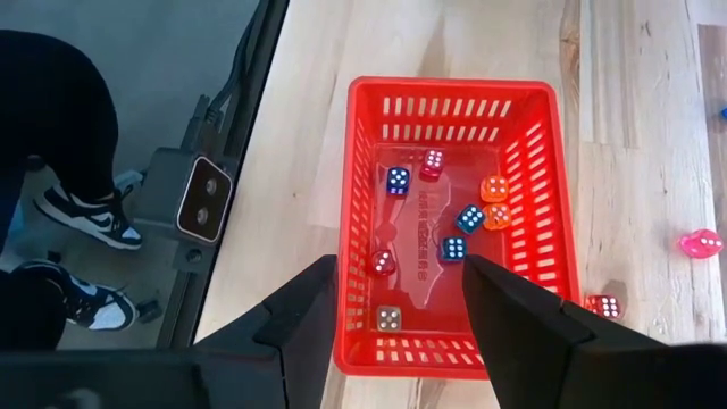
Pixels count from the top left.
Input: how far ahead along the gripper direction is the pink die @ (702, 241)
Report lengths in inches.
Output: roughly 4.2 in
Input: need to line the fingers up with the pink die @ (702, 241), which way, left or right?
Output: right
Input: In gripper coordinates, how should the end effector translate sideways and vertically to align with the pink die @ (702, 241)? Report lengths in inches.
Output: 7.6 in to the right; 1.8 in down
